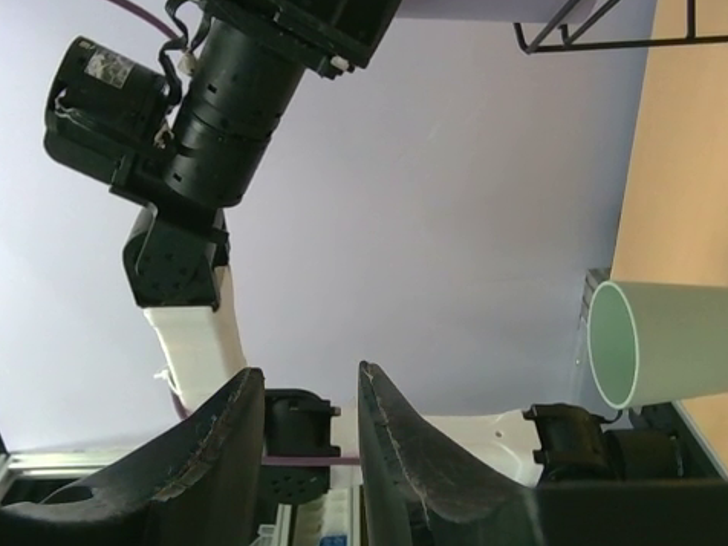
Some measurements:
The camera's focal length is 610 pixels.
depth order the point at 112,427 vs the point at 609,32 - farther	The point at 112,427.
viewer distance to the point at 271,422	54.5 centimeters.
the point at 577,9 to the point at 696,455 straight line	40.6 centimeters.
